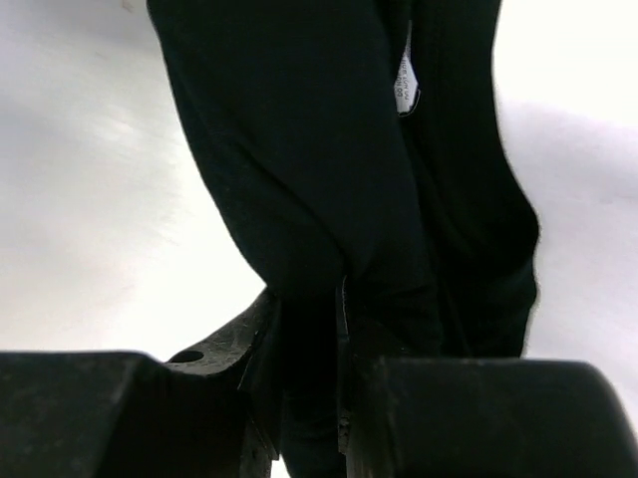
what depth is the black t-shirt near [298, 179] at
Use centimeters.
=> 11.6
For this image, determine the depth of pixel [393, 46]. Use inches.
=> 5.1
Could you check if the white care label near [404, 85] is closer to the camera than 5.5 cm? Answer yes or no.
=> No
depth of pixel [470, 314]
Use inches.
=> 6.1
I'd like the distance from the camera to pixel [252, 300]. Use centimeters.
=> 18.6
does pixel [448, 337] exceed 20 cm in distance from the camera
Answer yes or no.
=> No
